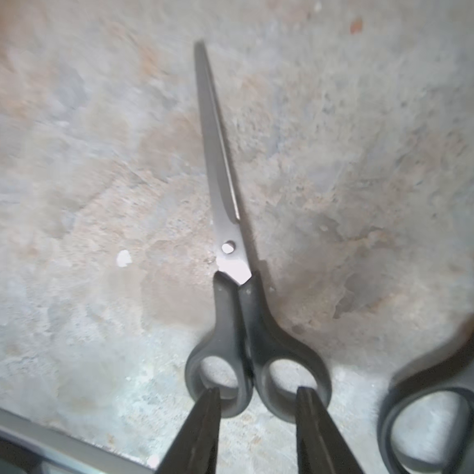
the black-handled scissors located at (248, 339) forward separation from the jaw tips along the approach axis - 2.3 centimeters
